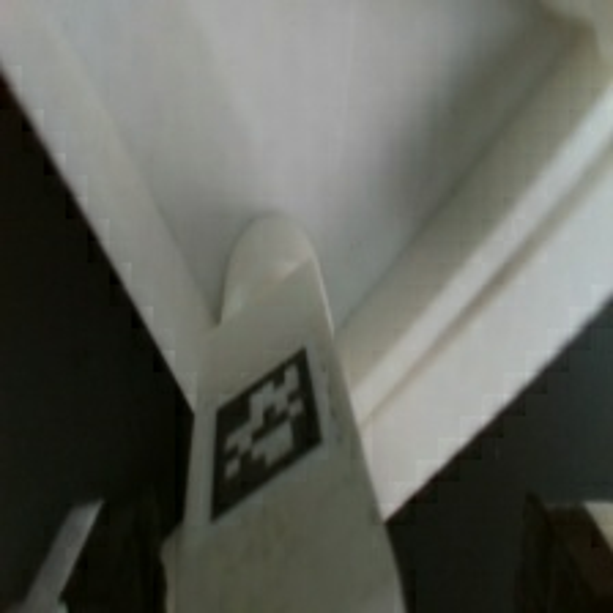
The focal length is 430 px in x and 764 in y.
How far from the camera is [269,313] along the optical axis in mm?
102

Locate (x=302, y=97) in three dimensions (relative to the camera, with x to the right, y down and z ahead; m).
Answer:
(-0.003, -0.036, 0.135)

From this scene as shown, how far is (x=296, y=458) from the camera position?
0.071 metres

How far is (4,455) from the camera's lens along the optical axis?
153 millimetres

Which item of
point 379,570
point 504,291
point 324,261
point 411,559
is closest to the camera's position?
point 379,570

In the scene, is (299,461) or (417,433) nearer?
(299,461)

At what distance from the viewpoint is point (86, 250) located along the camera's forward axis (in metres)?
0.140

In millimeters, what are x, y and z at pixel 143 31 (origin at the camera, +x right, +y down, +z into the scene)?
(-49, -44, 127)

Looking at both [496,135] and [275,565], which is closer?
[275,565]

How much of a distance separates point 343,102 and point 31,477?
0.133m

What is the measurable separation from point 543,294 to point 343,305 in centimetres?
6.2

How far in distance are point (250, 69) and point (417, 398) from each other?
0.249 feet

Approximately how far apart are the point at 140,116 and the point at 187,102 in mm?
14

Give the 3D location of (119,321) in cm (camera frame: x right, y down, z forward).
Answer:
(-6.5, 0.4, 14.6)

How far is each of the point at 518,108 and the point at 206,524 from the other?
125 millimetres

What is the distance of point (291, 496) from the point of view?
0.067 m

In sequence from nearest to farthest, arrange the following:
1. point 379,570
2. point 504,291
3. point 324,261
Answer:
1. point 379,570
2. point 504,291
3. point 324,261

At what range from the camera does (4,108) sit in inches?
5.05

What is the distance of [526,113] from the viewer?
0.139 m

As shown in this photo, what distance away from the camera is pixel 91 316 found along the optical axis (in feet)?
0.475

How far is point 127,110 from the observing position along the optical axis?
0.430ft

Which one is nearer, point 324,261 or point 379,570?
point 379,570

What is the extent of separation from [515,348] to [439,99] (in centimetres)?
5.0
